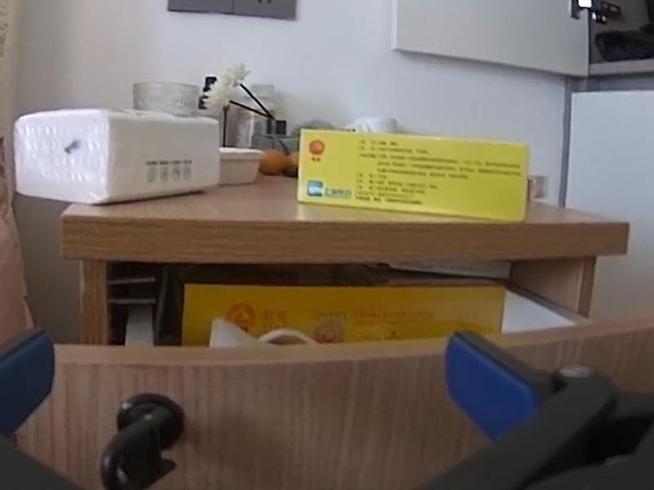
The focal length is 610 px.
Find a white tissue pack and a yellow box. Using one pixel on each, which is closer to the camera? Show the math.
White tissue pack: at (95, 153), depth: about 35.7 cm
Yellow box: at (381, 171), depth: about 40.3 cm
Compare the depths: 35.7 < 40.3
Closer to the camera: white tissue pack
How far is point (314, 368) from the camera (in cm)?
20.3
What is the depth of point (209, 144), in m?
0.45
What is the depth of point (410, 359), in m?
0.21
